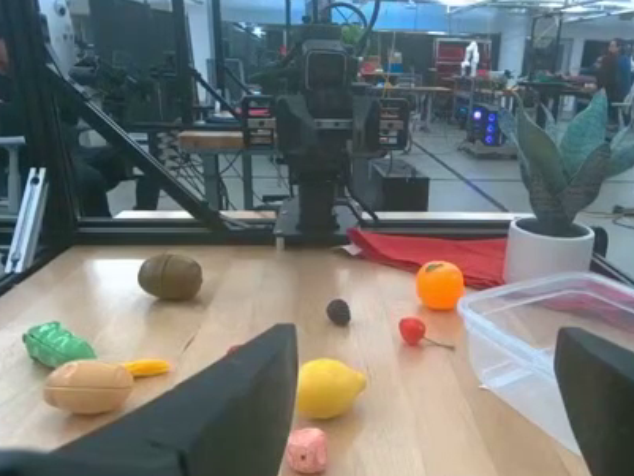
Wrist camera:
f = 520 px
Is the orange pumpkin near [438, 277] less than 33 mm wide from edge to edge? Return a boolean.
Answer:
false
Toward the red berry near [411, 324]: must the container near [516, 315] shift left or right in the frame?
Answer:
left
Please say which way the orange pumpkin must be moved horizontally for it to be centred in this photo.
Answer:
left
